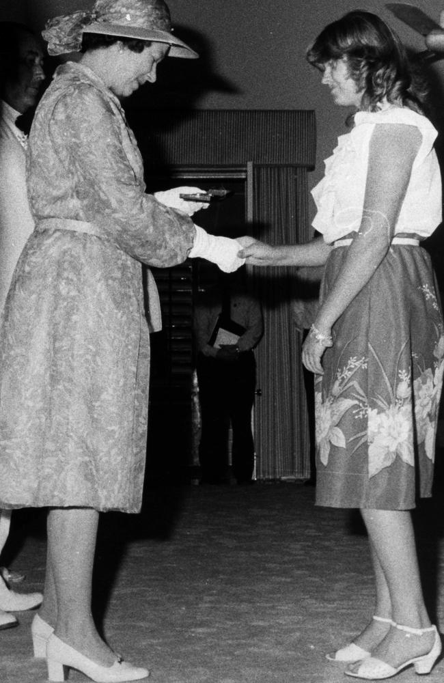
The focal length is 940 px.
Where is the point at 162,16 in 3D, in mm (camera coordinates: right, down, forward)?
(-125, -682, 1970)

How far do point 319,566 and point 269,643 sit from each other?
3.07 ft

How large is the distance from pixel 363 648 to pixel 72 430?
778 millimetres

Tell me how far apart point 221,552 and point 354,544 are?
508 mm

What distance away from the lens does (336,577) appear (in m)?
2.91

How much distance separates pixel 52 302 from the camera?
1842 millimetres

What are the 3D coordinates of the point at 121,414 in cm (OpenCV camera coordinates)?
(-20, 14, 186)

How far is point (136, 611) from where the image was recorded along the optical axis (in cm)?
246

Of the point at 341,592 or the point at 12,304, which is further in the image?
the point at 341,592

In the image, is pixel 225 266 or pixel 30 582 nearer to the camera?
pixel 225 266

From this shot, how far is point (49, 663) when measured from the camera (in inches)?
73.5

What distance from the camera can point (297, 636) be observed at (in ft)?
7.34

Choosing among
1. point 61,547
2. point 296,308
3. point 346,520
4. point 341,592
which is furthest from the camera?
point 296,308

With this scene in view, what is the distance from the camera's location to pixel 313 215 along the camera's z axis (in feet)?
19.1

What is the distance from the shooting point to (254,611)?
248cm

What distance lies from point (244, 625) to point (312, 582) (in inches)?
21.6

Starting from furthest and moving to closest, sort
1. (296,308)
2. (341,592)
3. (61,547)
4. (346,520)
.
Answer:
(296,308) > (346,520) > (341,592) > (61,547)

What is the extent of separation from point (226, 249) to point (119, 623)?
992mm

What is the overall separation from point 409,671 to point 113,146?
48.0 inches

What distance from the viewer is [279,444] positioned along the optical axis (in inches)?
225

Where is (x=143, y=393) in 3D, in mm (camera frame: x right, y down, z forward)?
(-161, 105, 1922)

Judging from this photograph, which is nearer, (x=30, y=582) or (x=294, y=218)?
(x=30, y=582)

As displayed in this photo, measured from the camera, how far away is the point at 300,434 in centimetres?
573
